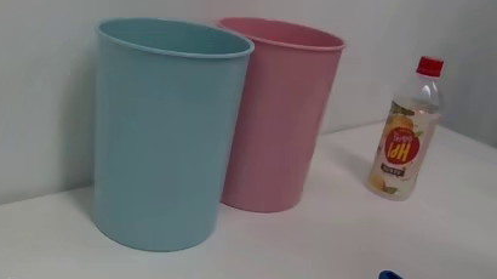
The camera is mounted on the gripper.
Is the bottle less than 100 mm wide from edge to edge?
yes

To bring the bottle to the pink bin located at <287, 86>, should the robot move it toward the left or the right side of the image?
left

